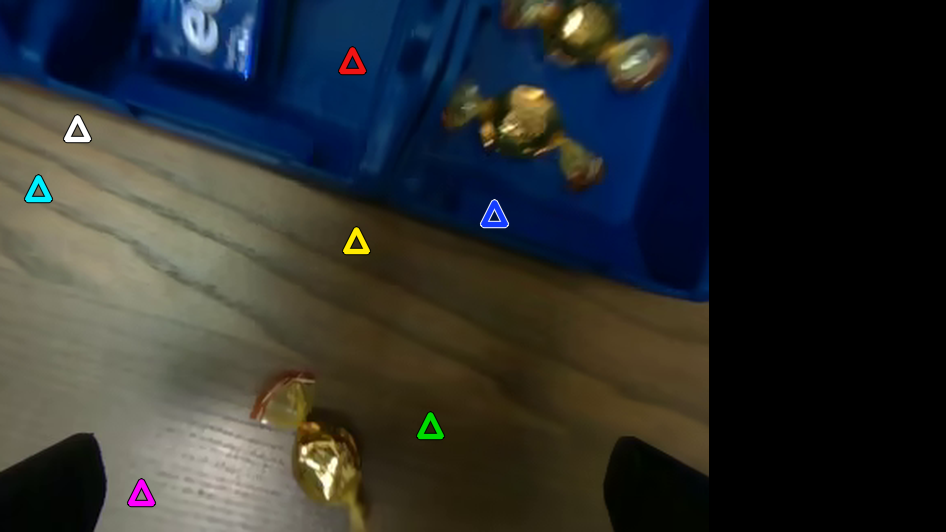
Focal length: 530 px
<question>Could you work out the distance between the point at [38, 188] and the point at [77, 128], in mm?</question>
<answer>23</answer>
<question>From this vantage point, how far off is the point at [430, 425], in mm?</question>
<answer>186</answer>
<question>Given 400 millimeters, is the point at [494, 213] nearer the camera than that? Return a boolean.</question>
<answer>true</answer>
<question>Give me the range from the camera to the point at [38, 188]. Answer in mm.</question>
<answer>174</answer>
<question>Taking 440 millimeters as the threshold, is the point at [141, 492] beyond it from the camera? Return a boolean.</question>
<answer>false</answer>
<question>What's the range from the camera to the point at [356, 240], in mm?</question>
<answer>184</answer>
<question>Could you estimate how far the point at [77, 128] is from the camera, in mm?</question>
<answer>175</answer>
